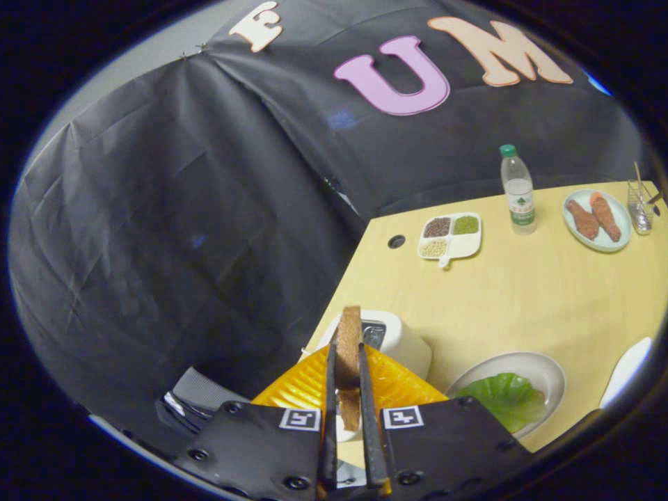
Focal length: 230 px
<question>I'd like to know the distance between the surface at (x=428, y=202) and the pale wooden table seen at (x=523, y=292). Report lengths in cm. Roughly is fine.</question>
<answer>roughly 57 centimetres</answer>
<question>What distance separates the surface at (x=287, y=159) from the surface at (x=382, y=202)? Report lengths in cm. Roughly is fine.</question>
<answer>roughly 42 centimetres</answer>
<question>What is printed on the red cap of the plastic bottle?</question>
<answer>The bottle's cap is green, not red.</answer>
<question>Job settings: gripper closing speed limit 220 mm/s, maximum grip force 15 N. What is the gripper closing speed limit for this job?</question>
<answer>The gripper closing speed limit is 220 mm/s.</answer>
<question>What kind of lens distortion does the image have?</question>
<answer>Strong fisheye distortion with dark corners</answer>
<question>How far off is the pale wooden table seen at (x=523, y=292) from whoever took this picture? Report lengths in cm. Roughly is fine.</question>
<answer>roughly 31 centimetres</answer>
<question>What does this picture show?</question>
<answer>A fisheye view shows a gripper holding a brown, bread-like slice above a white appliance, beside a table set with food and a bottle.</answer>
